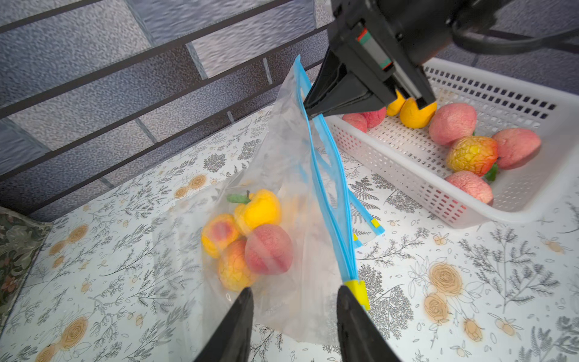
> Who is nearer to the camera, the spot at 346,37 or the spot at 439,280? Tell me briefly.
Pretty sure it's the spot at 346,37.
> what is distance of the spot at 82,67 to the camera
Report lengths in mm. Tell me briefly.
Close to 384 millimeters.
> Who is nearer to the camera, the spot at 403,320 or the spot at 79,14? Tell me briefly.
That would be the spot at 403,320.
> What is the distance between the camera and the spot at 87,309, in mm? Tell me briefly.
Around 335 millimeters.
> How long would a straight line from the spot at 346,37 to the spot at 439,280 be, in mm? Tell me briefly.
Estimated: 312 millimeters.
